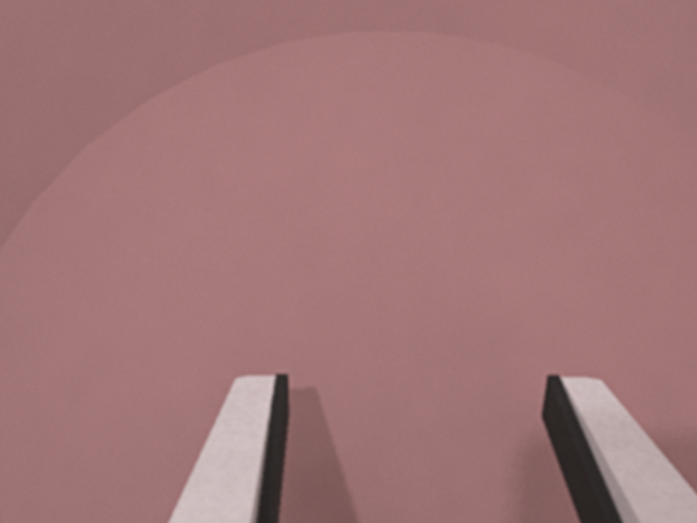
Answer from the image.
How far does pixel (x=518, y=337) lie from the point of view of this shot?
Answer:
About 11.2 centimeters.
What distance is there between pixel (x=56, y=194) and the plate at (x=351, y=205)?
Answer:
Just about 4.4 centimeters.
depth of pixel (x=678, y=21)
Answer:
Roughly 12.2 centimeters from the viewpoint.
how far away is pixel (x=56, y=194) from the camera in this shot
Answer:
Estimated at 11.1 centimeters.
How far is pixel (x=608, y=10) from pixel (x=678, y=21)?
Answer:
About 1.1 centimeters, straight-line.
